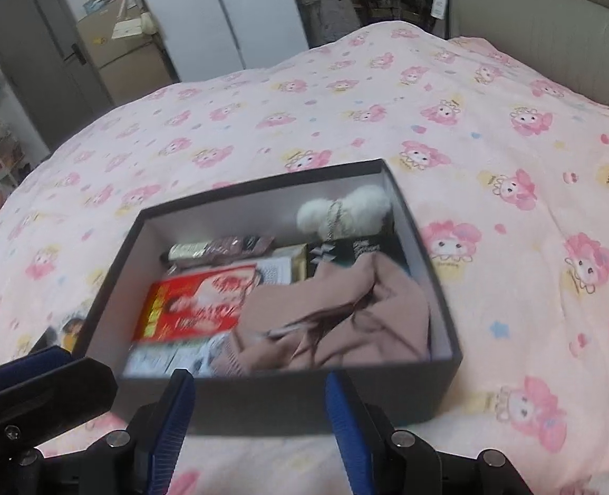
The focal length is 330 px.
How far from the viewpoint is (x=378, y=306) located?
256 mm

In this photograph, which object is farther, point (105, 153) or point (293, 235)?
point (105, 153)

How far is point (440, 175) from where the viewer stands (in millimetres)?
447

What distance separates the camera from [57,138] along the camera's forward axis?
7.051 feet

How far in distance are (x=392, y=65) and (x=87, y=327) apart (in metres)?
0.890

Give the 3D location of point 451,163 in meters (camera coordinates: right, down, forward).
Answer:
(0.231, -0.136, 0.461)

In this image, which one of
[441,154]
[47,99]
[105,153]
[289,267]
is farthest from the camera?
[47,99]

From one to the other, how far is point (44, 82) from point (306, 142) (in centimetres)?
267.3

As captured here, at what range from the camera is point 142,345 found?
0.291 m

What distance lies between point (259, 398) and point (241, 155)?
49.7 cm

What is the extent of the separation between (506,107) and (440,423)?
533 millimetres

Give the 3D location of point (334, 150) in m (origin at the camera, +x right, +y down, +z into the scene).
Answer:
(0.055, -0.169, 0.548)

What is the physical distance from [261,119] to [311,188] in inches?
16.94

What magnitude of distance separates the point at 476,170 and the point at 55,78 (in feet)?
9.493

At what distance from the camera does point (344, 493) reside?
183 mm

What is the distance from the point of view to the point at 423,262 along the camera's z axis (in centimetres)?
23.8

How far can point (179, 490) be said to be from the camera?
200mm

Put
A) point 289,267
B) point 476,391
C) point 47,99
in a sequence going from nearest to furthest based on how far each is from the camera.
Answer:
point 476,391, point 289,267, point 47,99

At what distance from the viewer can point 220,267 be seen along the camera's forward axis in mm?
358

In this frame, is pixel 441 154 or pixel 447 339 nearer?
pixel 447 339

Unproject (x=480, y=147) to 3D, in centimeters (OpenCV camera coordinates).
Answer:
(29.1, -17.0, 46.4)

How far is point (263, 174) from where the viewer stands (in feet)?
1.765

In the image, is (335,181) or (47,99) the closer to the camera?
(335,181)
